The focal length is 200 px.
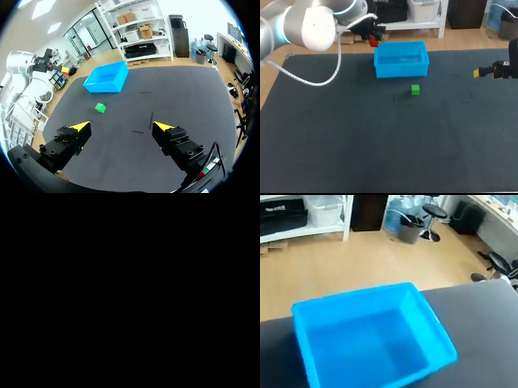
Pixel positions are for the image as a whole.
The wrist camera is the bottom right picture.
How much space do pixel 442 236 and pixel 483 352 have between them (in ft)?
7.596

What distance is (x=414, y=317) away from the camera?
37.9 centimetres

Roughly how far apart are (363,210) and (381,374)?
1806 millimetres

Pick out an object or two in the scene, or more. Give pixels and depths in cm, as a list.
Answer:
- empty blue plastic box (371, 336): 35.3 cm

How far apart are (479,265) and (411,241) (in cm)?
94.5

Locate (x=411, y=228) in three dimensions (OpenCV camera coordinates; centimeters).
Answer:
(25.6, -64.9, 197.6)

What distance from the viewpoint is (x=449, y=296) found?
0.503 metres

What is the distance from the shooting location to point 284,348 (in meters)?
0.293

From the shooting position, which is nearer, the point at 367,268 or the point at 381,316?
the point at 381,316

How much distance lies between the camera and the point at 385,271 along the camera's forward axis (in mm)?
1651

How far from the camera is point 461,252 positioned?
92.96 inches

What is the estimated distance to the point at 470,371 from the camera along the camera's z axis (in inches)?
14.39

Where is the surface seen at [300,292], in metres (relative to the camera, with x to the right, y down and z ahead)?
(-0.606, -0.003, 1.265)

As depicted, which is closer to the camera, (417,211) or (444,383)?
(444,383)

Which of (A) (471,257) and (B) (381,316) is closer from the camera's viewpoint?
(B) (381,316)

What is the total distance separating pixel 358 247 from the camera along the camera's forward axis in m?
1.787

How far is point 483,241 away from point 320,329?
310.7 centimetres

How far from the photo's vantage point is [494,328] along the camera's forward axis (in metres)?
0.479
